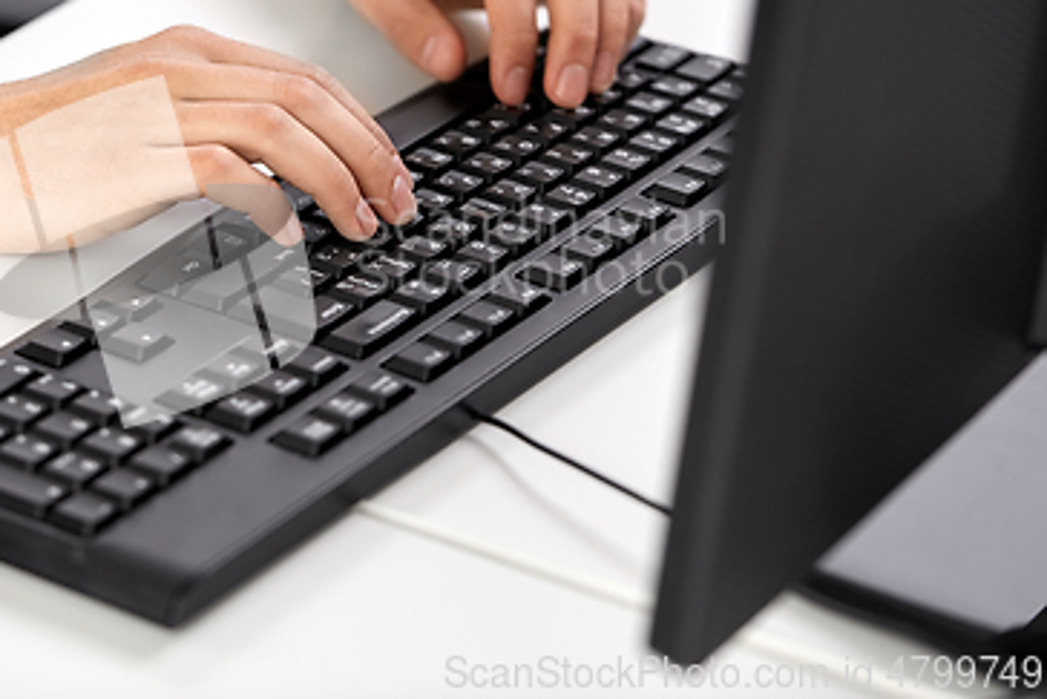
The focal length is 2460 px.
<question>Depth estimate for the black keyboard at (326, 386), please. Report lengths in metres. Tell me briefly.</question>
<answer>The range from the camera to the black keyboard at (326, 386) is 0.805 metres.</answer>
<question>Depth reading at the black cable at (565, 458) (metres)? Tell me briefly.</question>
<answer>Measured from the camera, the black cable at (565, 458) is 0.813 metres away.</answer>
